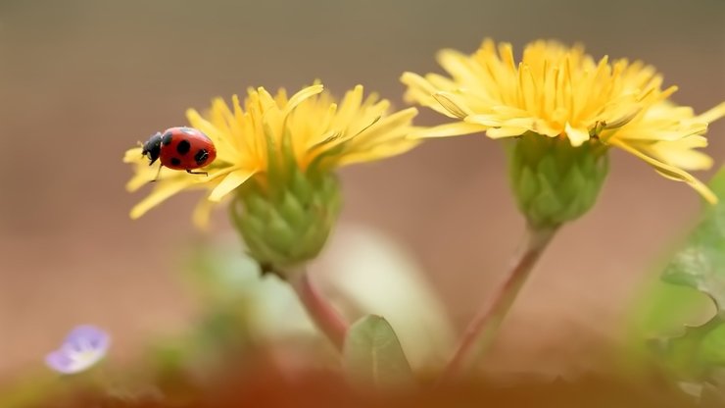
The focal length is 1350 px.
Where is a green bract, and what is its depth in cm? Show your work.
Location: (287, 218)
Edges: (244, 238), (339, 192)
Span in the image = √((339 − 244)² + (238 − 192)²) = 106 px
True span ≈ 1.1 cm
Depth = focal length × true span / span in the image = 1350 × 1.1 / 106 = 14.0 cm
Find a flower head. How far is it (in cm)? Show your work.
Location: (279, 141)
Edges: (126, 184), (414, 110)
Span in the image = √((414 − 126)² + (184 − 110)²) = 297 px
True span ≈ 3.1 cm
Depth = focal length × true span / span in the image = 1350 × 3.1 / 297 = 14.1 cm
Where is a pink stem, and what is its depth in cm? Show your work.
Location: (498, 305)
Edges: (443, 380), (549, 229)
Span in the image = √((549 − 443)² + (380 − 229)²) = 184 px
True span ≈ 2.0 cm
Depth = focal length × true span / span in the image = 1350 × 2.0 / 184 = 14.7 cm
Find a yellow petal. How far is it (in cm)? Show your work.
Location: (669, 171)
Edges: (611, 139), (716, 197)
Span in the image = √((716 − 611)² + (197 − 139)²) = 120 px
True span ≈ 1.2 cm
Depth = focal length × true span / span in the image = 1350 × 1.2 / 120 = 13.5 cm
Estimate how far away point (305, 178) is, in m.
0.142
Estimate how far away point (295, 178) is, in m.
0.142
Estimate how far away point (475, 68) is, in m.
0.144
